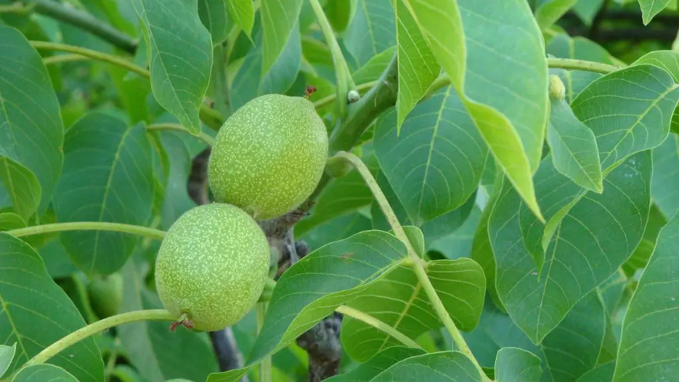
<question>Report the depth value at the speckled green husk at column 213, row 266. Use mm. Leave out the unit.</question>
<answer>404</answer>
<question>distance from camera to the pair of green fruit at column 243, row 196, in mm? Leave out the unit.</question>
<answer>435</answer>
<question>From the camera, how far is the large green leaf at column 321, row 290, in mm? Leave out the unit.</question>
<answer>412</answer>
